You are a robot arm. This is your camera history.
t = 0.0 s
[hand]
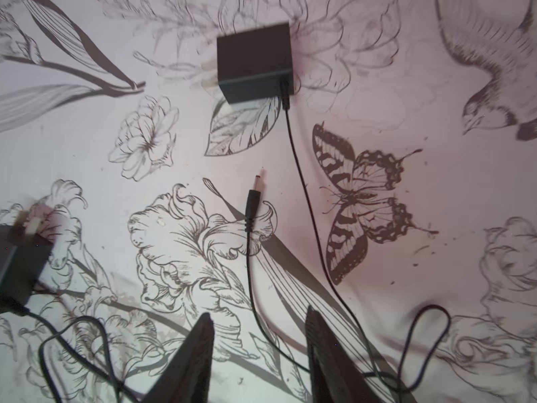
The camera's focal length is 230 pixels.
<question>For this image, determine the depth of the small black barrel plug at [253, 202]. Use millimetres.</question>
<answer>154mm</answer>
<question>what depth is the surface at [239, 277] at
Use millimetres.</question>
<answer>151mm</answer>
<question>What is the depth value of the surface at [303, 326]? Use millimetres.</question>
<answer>143mm</answer>
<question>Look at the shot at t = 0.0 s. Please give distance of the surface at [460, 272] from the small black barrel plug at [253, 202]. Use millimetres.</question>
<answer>128mm</answer>
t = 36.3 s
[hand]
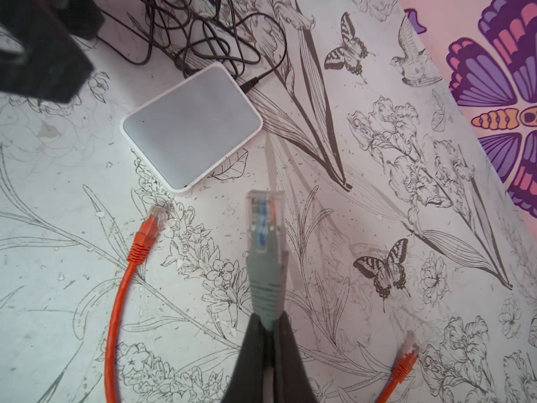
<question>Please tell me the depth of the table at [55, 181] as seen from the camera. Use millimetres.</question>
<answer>166mm</answer>
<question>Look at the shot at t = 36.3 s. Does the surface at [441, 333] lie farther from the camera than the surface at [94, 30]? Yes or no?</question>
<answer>yes</answer>
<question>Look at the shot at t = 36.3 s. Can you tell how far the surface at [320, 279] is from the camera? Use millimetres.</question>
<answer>239mm</answer>
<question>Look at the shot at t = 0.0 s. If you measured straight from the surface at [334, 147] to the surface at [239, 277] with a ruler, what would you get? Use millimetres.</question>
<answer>103mm</answer>
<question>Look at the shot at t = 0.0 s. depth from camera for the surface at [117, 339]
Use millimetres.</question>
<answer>155mm</answer>
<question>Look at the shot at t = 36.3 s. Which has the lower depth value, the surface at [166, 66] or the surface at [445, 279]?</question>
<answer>the surface at [166, 66]</answer>
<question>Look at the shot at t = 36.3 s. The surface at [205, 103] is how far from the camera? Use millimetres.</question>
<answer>194mm</answer>
